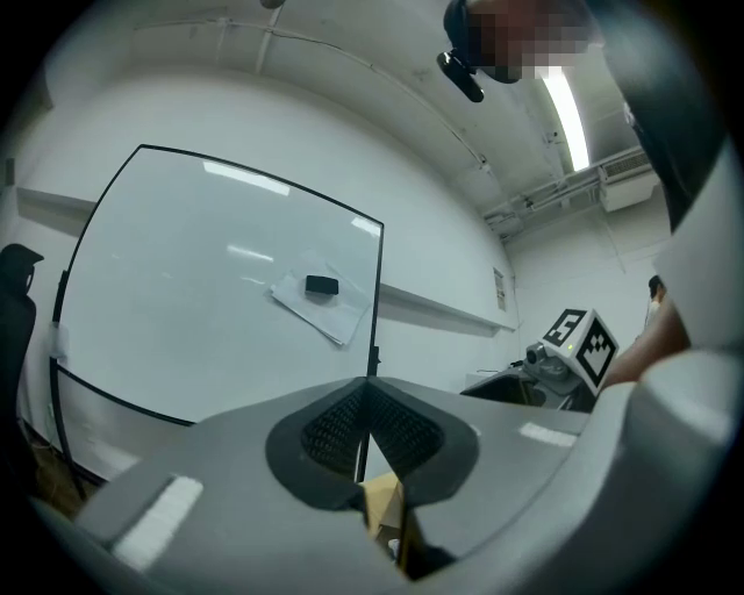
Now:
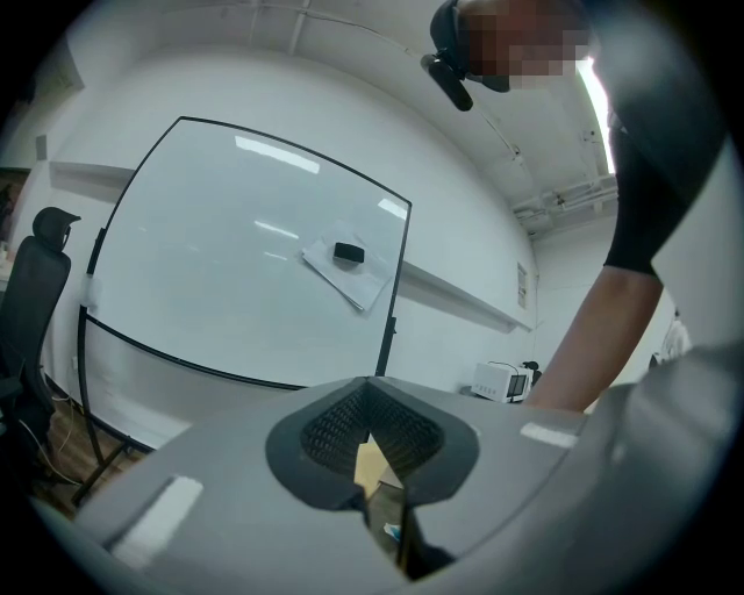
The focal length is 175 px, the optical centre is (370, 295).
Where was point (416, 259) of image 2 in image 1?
[393, 279]
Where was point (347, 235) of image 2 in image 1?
[318, 266]
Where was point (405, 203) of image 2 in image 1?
[377, 225]
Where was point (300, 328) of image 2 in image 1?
[277, 372]
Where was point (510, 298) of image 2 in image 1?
[490, 302]
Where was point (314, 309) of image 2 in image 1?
[290, 350]
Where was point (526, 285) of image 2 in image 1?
[503, 287]
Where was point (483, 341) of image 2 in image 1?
[468, 349]
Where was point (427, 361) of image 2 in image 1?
[415, 380]
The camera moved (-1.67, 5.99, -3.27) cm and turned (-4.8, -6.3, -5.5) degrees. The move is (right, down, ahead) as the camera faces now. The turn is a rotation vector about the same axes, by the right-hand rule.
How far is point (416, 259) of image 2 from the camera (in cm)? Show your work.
Match in image 1: (393, 279)
Lens distortion: small
With the camera's turn undone = (393, 279) rotated by (4.8, 6.3, 5.5) degrees = (415, 267)
Disparity in y = 267 - 259 = 8 px, too small to triangulate
Depth by eye ≈ 101.9 cm
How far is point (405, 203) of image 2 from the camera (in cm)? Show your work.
Match in image 1: (377, 225)
Lens distortion: small
With the camera's turn undone = (377, 225) rotated by (4.8, 6.3, 5.5) degrees = (405, 208)
Disparity in y = 208 - 203 = 5 px, too small to triangulate
Depth by eye ≈ 81.0 cm
